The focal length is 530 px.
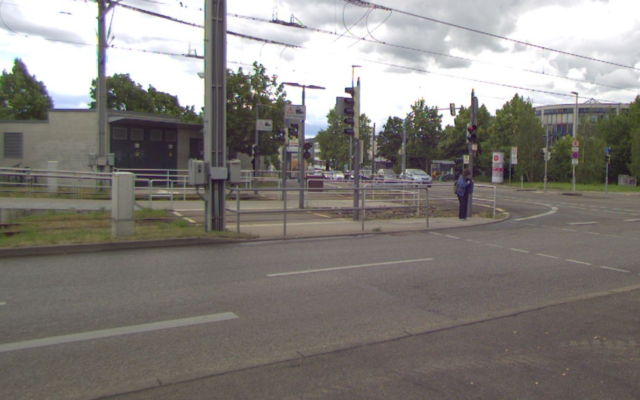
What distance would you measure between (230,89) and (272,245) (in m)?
24.9

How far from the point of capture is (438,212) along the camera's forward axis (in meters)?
17.0

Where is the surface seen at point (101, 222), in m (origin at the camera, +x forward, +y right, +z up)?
(13.28, -5.11, -0.49)

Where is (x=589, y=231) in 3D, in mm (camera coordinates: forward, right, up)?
(12179, 6508, -747)

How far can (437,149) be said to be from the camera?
74.5m

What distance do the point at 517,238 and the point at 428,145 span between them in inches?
2660

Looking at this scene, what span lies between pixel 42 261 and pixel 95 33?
17.0 metres

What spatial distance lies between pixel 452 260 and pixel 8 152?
29.1m

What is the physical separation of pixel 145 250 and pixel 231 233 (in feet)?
6.53

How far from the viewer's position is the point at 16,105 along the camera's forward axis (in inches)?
1694

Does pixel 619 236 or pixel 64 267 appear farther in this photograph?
pixel 619 236

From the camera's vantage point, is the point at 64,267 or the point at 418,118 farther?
the point at 418,118

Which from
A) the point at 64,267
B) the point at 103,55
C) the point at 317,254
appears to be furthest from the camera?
the point at 103,55

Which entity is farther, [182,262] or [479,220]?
[479,220]

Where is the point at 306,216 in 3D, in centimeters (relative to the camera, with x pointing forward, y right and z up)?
(1524, -37, -45)

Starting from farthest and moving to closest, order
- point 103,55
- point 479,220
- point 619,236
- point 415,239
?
point 103,55
point 479,220
point 619,236
point 415,239

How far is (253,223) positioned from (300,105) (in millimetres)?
6215

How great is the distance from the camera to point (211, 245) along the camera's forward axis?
980 cm

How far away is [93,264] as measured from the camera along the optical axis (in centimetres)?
814

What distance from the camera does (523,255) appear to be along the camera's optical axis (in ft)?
29.2

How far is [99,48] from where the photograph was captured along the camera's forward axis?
2299 cm

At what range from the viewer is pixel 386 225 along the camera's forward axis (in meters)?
12.7

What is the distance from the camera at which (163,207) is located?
1656 centimetres
